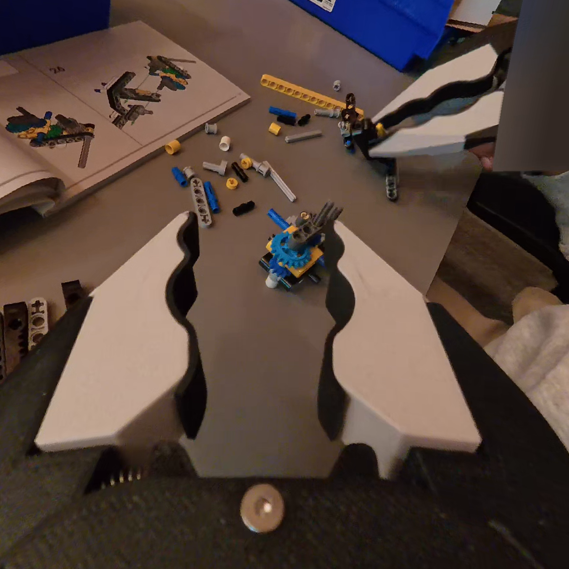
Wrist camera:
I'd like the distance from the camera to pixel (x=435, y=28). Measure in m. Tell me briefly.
Depth: 0.382 meters.
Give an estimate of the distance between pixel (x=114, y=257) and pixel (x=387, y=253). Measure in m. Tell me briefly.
Somewhere around 0.180 meters.
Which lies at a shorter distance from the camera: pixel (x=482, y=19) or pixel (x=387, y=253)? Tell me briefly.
Pixel (x=387, y=253), by the look of it.
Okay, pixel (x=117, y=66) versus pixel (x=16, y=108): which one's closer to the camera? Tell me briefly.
Should be pixel (x=16, y=108).
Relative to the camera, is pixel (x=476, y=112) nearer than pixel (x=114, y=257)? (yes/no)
no
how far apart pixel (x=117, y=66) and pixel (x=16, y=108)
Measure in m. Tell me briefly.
Approximately 0.086 meters.
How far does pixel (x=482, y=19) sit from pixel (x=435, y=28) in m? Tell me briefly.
0.077 meters
